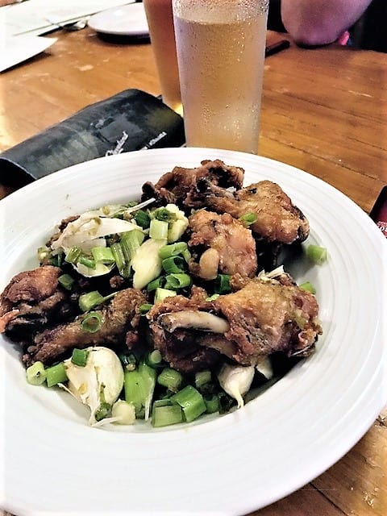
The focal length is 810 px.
How far does the chopped green onion at (140, 388) lie from the point of view of this shot? No need to be exact.
343mm
What's the range from the camera to the garlic piece at (96, 379)? No need to be exact.
338mm
Distance of the fried chicken wing at (238, 323) from camera < 200mm? (Y/N)
N
